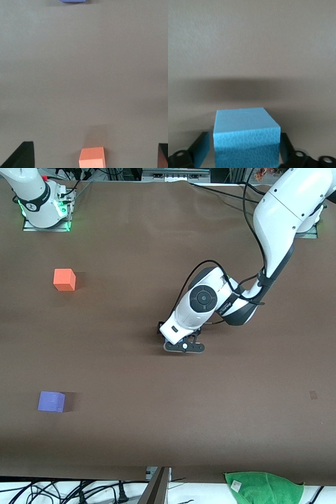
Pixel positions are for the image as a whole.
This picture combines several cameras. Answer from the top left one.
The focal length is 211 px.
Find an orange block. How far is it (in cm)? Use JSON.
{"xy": [92, 164], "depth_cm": 53.3}
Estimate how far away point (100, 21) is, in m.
0.524
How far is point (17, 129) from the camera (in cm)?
57.2
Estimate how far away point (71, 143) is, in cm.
58.2
